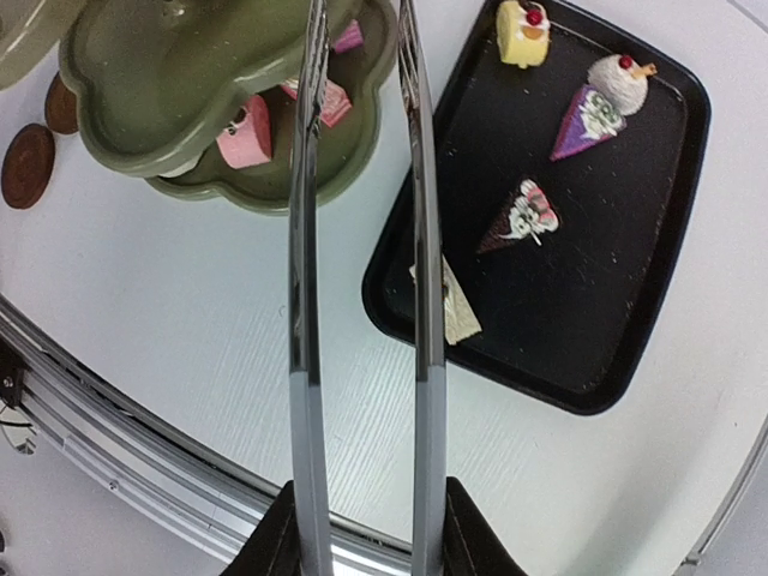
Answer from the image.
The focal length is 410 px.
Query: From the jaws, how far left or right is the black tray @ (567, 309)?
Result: right: 16.5 centimetres
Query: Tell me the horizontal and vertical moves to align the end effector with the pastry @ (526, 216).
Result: right: 11.4 centimetres, up: 0.8 centimetres
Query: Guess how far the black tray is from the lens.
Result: 32.3 centimetres
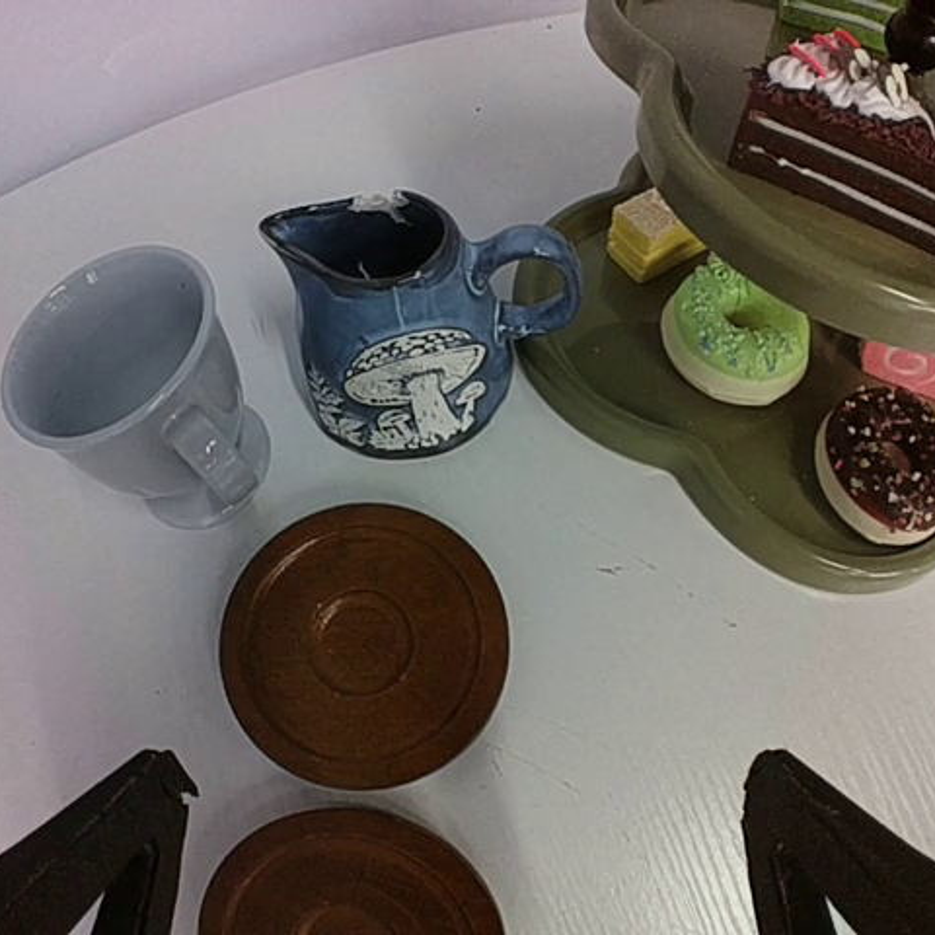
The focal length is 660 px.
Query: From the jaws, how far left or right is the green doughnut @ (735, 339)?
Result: right: 11.0 centimetres
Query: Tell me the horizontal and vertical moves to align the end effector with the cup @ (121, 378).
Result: left: 13.9 centimetres, up: 1.4 centimetres
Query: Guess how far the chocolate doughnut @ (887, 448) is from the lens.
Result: 23.1 centimetres
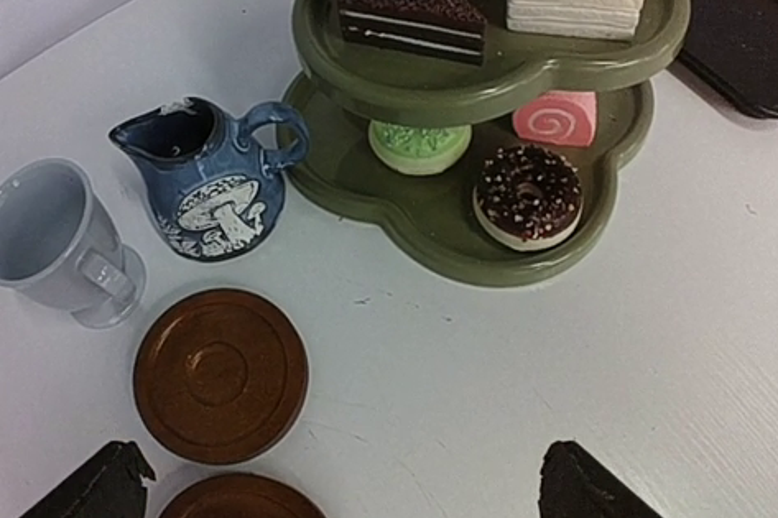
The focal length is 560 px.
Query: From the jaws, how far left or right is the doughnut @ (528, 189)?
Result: right: 10.9 centimetres
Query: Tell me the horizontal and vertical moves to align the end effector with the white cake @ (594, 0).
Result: right: 11.4 centimetres, up: 6.7 centimetres
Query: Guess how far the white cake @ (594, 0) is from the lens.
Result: 23.3 centimetres
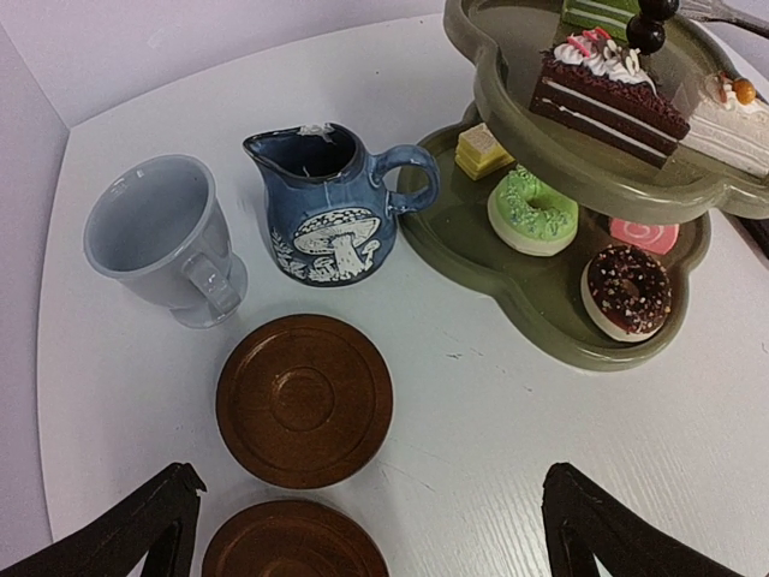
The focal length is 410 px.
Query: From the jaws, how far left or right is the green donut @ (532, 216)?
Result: right: 10.6 centimetres
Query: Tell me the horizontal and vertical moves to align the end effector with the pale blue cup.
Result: left: 14.2 centimetres, up: 1.1 centimetres
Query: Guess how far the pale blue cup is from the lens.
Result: 24.0 centimetres
